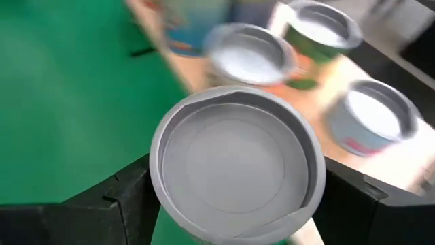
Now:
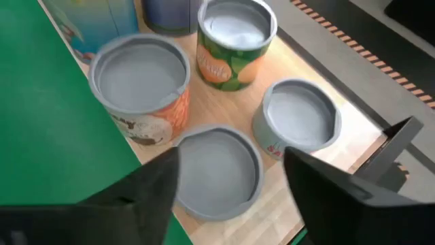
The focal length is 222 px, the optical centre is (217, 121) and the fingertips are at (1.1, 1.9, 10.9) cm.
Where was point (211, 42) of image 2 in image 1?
[302, 37]
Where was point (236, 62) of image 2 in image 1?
[320, 58]
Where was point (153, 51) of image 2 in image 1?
[255, 42]
